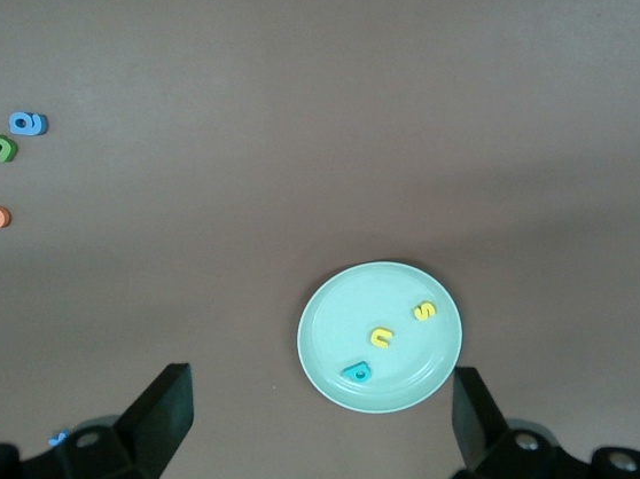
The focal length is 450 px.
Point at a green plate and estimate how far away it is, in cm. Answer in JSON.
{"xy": [342, 328], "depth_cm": 54.6}
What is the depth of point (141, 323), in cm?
53.7
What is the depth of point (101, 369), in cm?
54.7
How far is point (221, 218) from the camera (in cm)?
51.4
